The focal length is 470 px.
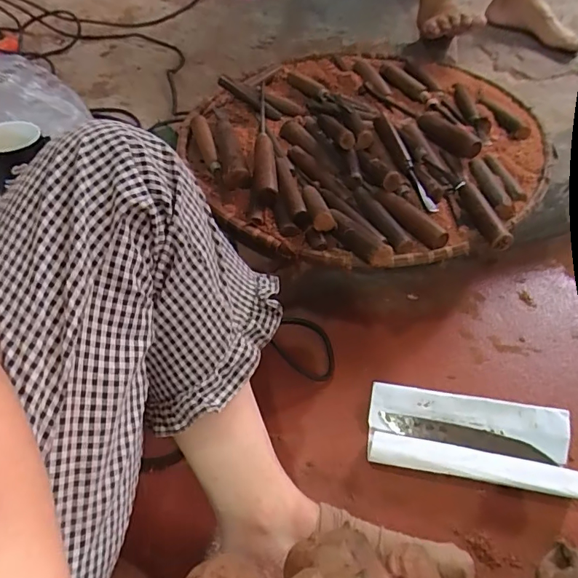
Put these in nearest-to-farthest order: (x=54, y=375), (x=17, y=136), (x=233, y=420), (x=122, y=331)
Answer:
(x=54, y=375) < (x=122, y=331) < (x=233, y=420) < (x=17, y=136)

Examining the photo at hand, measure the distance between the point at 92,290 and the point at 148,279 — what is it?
0.043 metres

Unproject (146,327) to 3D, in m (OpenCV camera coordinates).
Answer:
(-0.108, 0.029, 0.355)

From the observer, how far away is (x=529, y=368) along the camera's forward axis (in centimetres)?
57.3

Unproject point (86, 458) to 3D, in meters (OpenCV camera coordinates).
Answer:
(-0.137, 0.116, 0.318)

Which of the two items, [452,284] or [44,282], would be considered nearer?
[44,282]

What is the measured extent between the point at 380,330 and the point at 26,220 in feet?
1.395

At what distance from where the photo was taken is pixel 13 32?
0.991m

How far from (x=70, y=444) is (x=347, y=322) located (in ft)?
1.250

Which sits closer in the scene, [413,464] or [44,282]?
[44,282]

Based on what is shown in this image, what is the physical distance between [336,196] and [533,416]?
346 mm

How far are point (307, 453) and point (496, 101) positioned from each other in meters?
0.643

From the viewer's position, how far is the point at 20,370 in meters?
0.295

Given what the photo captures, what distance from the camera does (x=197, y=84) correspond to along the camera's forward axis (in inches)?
36.67

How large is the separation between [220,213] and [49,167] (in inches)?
10.05

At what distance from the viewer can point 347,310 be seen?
62.3 centimetres

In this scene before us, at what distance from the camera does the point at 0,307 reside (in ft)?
1.009

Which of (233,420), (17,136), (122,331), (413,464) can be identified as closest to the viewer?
(122,331)

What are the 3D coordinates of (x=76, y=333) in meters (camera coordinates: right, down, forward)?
(-0.142, 0.030, 0.311)

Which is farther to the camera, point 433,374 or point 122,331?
point 433,374

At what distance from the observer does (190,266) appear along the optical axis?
0.375m

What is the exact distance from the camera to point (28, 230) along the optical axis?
0.324 metres

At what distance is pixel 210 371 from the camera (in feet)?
1.300
